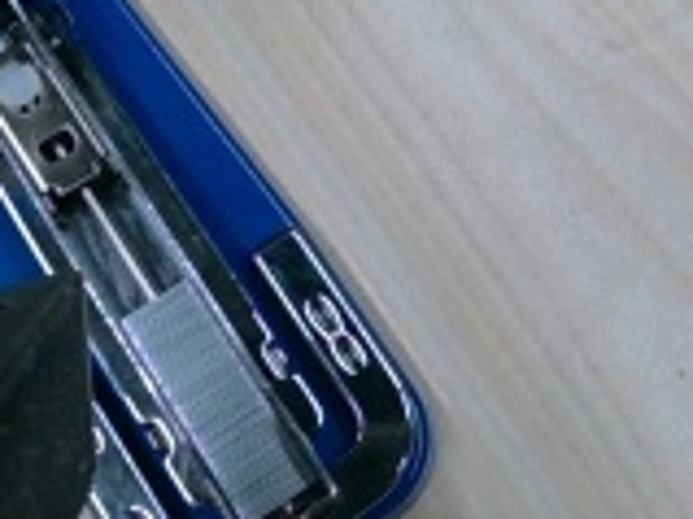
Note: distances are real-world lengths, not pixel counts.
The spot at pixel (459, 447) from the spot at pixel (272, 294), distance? Roughly 1.7 inches.
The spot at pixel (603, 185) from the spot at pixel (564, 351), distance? Roughly 1.3 inches.
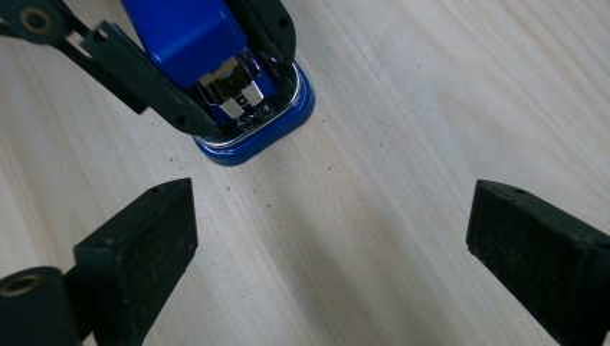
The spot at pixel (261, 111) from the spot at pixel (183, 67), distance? Roughly 1.8 inches.
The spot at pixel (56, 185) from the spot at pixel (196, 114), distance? Roughly 4.3 inches.
